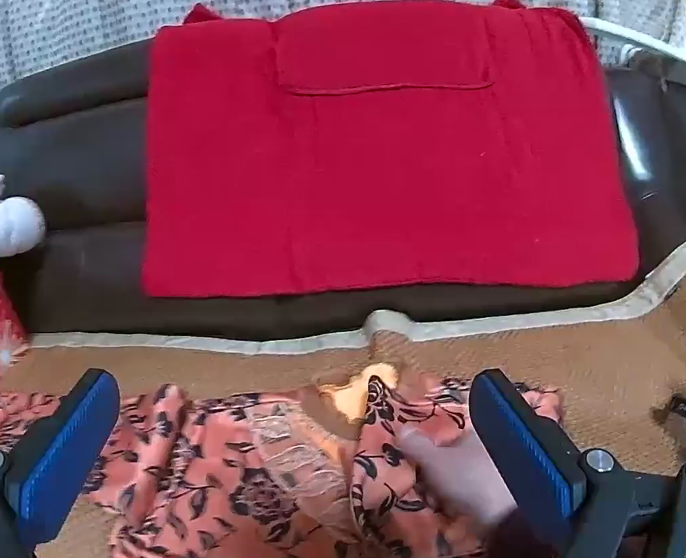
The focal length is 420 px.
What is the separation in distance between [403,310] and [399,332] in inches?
3.22

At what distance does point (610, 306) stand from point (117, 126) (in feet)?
2.976

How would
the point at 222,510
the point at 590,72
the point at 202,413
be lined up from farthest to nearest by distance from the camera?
the point at 590,72 → the point at 202,413 → the point at 222,510

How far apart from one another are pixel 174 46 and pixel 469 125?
53.6cm

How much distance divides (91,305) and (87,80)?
45.0 centimetres

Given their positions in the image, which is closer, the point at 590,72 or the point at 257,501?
the point at 257,501

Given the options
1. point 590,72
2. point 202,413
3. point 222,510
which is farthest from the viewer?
point 590,72

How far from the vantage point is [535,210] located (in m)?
0.610

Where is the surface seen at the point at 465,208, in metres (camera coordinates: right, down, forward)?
(0.190, -0.105, 0.614)

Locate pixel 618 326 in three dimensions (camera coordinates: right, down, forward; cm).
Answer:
(41.1, 7.7, 51.6)

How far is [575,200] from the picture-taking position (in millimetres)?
609

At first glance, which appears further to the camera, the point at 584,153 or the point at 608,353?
the point at 584,153

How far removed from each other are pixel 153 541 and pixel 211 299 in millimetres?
408

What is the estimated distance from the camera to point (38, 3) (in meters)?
0.624

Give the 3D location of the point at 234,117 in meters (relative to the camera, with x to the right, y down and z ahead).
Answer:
(-0.175, -0.265, 0.626)

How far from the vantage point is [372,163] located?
2.027 ft

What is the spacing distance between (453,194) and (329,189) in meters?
0.193

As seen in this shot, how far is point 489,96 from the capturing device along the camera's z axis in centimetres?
60.7

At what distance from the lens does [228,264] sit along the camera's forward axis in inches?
24.89

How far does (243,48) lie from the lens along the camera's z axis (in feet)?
2.045

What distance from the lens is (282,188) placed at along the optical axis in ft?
2.057

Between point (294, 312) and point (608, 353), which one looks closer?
point (608, 353)

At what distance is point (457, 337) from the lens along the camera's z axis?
1.824 ft
